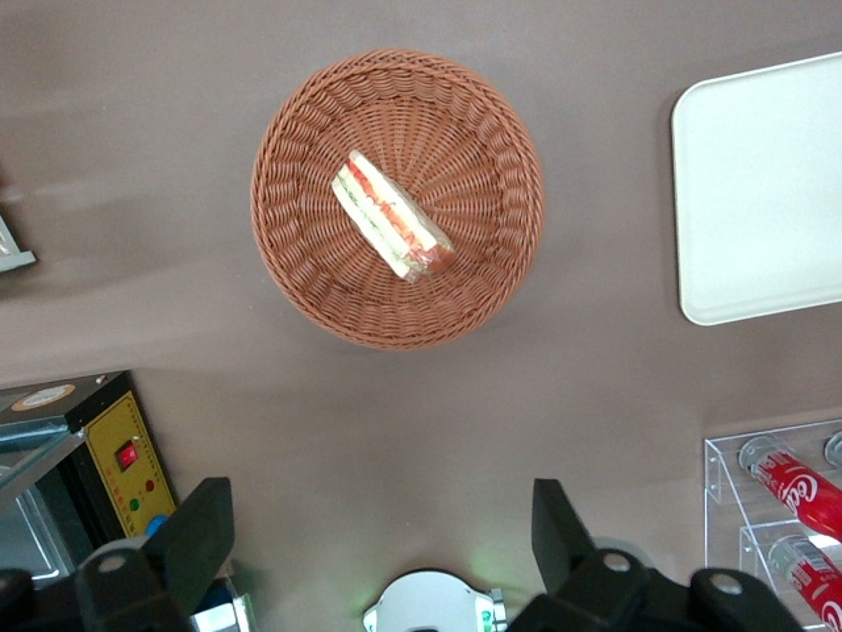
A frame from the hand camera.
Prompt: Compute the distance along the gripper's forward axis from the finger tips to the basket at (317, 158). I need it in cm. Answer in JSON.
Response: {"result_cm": 40.0}

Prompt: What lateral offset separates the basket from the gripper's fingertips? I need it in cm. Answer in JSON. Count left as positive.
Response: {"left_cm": 9.7}

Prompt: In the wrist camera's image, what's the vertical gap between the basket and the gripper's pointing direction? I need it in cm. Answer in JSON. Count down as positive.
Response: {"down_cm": -16.0}

